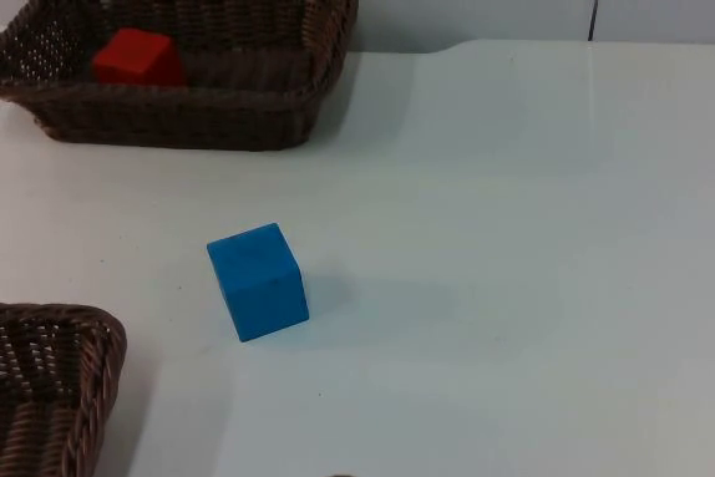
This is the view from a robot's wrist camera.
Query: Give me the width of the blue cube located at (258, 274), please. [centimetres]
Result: 4.8 centimetres wide.
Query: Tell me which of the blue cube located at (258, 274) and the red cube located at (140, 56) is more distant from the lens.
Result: The red cube is the more distant one.
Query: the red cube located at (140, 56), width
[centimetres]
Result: I'd say 6.4 centimetres.
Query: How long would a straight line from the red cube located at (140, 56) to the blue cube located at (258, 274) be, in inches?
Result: 10.1 inches or so.
